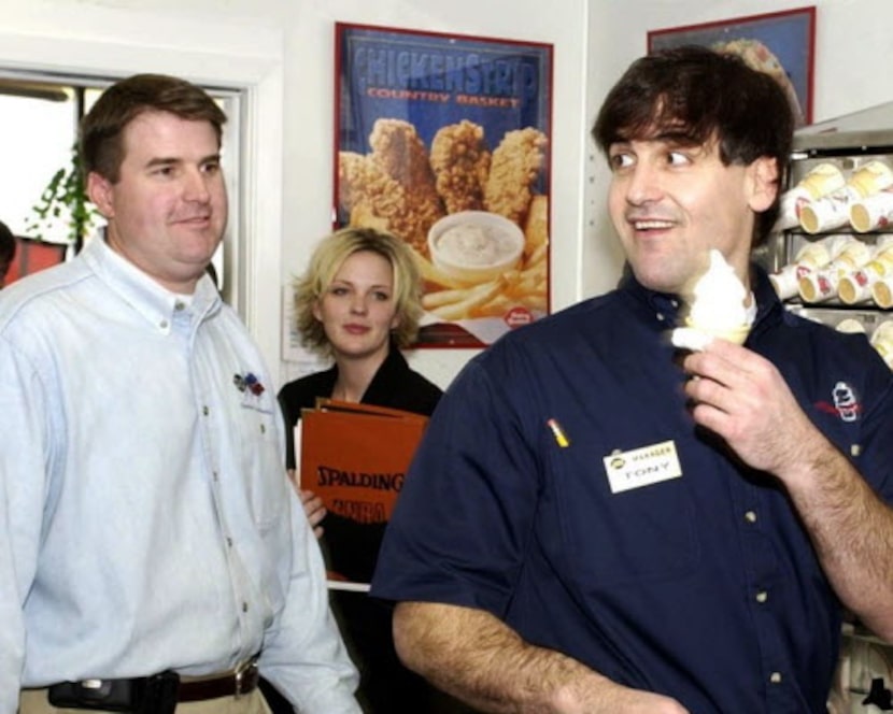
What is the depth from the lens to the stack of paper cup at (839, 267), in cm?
333.8
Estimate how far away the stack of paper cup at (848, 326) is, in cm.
331.1
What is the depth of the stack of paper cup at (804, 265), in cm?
341.2
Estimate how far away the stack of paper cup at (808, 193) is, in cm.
337.1
